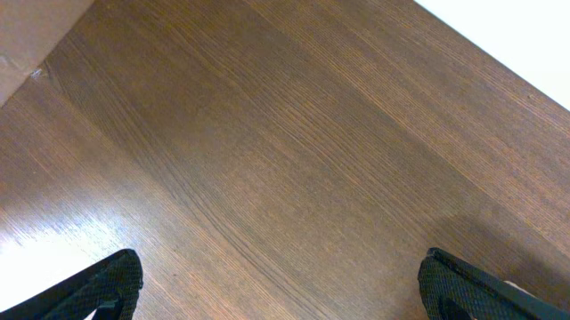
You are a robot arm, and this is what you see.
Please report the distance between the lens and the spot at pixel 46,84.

Depth: 43.3 cm.

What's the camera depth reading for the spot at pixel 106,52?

It's 43.0 cm away.

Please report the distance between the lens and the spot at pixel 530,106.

About 37.1 cm.

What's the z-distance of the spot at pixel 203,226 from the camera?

39.1 cm, roughly.

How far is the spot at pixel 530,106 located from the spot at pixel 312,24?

Somewhere around 30.7 cm.

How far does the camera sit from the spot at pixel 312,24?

I'd say 40.7 cm.

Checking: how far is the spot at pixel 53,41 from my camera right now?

Maybe 43.3 cm.

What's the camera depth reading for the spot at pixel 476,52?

It's roughly 38.3 cm from the lens.

